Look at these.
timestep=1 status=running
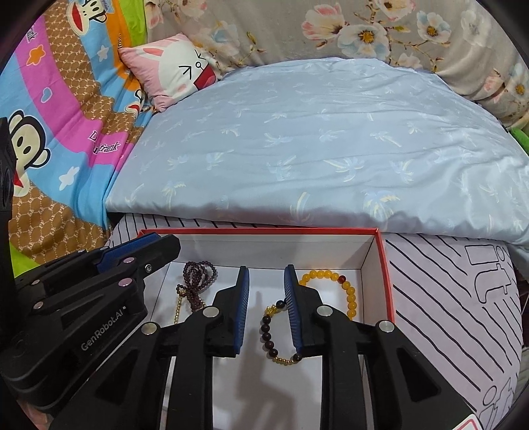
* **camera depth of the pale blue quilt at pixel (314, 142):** 11.0 inches.
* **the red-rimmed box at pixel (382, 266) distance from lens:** 4.9 inches.
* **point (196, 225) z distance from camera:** 10.5 inches.
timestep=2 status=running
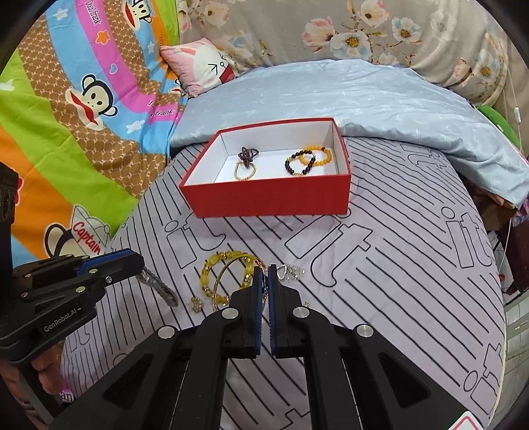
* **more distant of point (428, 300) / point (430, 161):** Point (430, 161).
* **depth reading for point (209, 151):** 13.8 inches.
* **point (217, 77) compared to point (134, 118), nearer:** Point (134, 118).
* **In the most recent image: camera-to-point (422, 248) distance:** 7.9 inches.
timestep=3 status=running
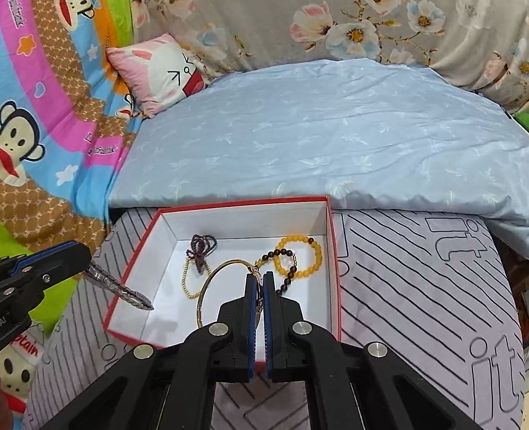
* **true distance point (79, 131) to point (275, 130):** 20.9 inches.
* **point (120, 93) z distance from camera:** 27.0 inches.
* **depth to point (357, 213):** 12.9 inches.
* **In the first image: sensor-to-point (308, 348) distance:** 2.5 inches.
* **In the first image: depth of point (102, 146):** 15.0 inches.
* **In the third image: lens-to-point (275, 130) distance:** 19.2 inches.
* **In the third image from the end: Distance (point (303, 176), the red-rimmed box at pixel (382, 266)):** 5.7 inches.
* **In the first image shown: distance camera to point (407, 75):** 19.1 inches.
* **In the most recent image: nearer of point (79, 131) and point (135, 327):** Point (135, 327).
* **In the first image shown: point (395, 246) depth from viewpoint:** 7.5 inches.
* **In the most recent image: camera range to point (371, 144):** 15.7 inches.
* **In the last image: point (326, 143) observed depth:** 16.5 inches.
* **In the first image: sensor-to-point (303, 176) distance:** 9.3 inches.
